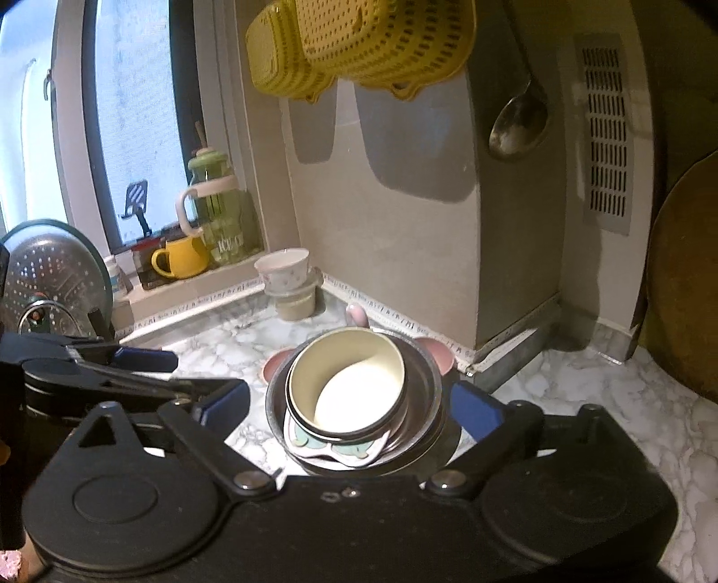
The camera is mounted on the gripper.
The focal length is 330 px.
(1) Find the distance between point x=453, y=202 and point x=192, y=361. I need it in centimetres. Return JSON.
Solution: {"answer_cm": 52.8}
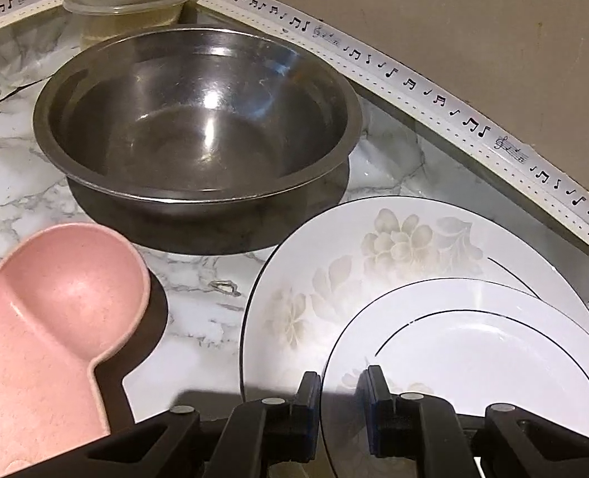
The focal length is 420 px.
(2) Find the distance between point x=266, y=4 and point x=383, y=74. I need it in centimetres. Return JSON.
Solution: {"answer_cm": 11.7}
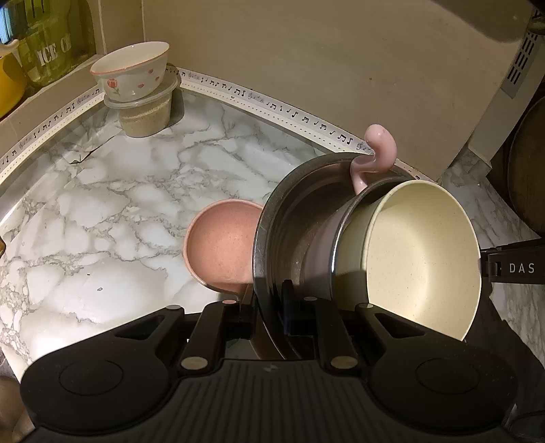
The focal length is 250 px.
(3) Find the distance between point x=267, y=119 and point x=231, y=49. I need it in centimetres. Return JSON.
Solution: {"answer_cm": 10.7}
